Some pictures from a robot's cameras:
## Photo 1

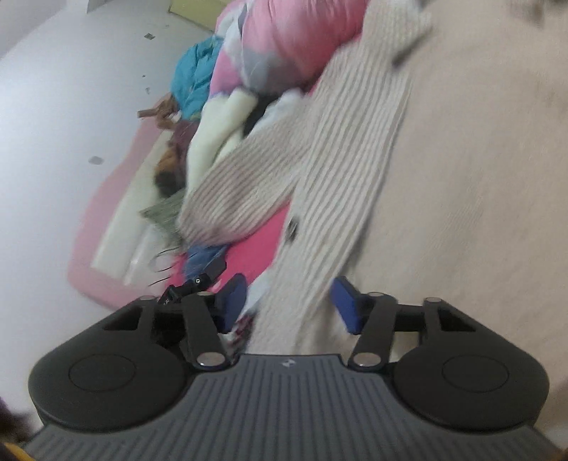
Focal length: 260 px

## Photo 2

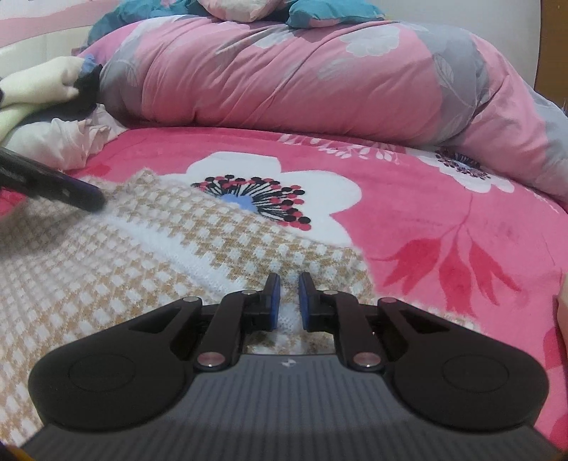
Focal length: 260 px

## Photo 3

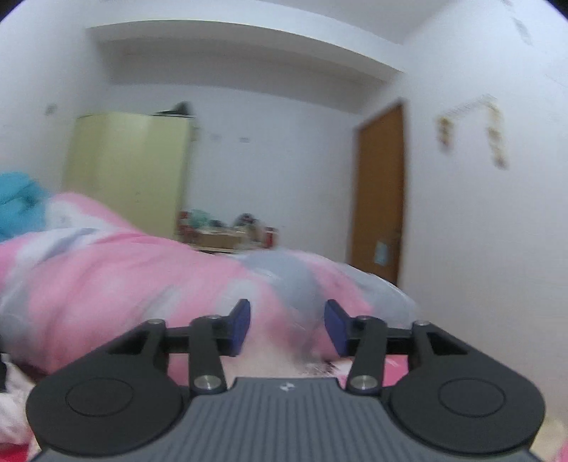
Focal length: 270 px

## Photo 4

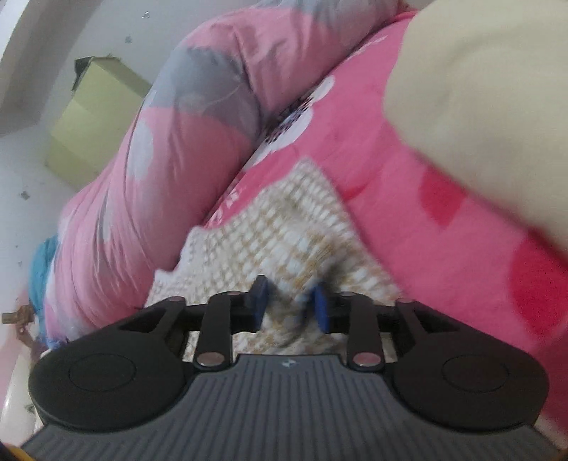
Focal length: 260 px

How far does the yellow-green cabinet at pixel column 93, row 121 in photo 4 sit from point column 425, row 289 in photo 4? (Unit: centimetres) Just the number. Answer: 233.1
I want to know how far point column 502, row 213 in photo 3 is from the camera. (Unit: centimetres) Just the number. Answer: 101.7
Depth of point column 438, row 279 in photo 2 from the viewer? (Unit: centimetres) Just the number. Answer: 18.6
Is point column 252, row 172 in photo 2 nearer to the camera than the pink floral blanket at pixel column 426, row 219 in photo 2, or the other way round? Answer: pink floral blanket at pixel column 426, row 219 in photo 2
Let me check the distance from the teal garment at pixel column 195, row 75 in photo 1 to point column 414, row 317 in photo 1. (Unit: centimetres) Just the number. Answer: 119.3
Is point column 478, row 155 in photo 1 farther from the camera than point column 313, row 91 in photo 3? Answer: no
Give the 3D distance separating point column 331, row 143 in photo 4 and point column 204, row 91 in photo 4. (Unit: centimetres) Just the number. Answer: 26.4
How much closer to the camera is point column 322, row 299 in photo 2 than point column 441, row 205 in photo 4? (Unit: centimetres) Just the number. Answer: 4.7
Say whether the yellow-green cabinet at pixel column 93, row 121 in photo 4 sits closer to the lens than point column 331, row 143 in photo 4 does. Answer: no
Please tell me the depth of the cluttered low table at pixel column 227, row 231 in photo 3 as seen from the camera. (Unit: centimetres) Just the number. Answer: 222.5
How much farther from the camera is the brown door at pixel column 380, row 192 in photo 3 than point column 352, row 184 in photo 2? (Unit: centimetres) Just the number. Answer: 195.8
